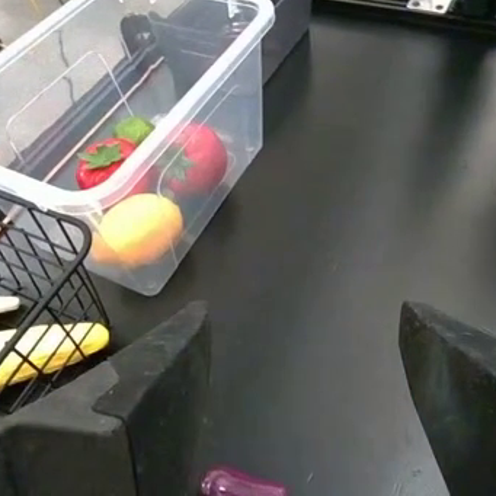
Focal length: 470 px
[request] gap between jaw tips and the tomato? Report lengths in centimetres.
[reply] 28.0 cm
[request] Depth estimate for the orange fruit, please. Report lengths in centimetres.
[reply] 33.9 cm
[request] The orange fruit is on the left or the right of the end effector?
[reply] left
